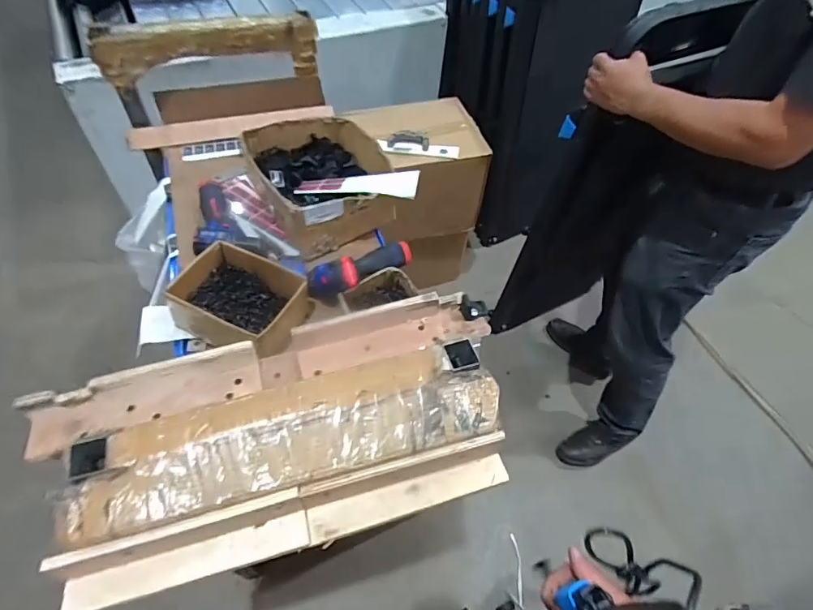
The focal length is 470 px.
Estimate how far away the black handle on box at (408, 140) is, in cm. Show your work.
Edge pixels: (386, 140), (429, 141)
True size ~ 12.0 cm
Apparent size = sqrt((429 - 386)**2 + (141 - 140)**2) = 43 px
Distance = focal length * true size / apparent size = 470 * 12.0 / 43 = 131.2 cm
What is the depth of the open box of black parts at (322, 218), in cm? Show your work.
Edge pixels: (271, 124), (335, 251)
True size ~ 31.6 cm
Apparent size = sqrt((335 - 271)**2 + (251 - 124)**2) = 142 px
Distance = focal length * true size / apparent size = 470 * 31.6 / 142 = 104.6 cm
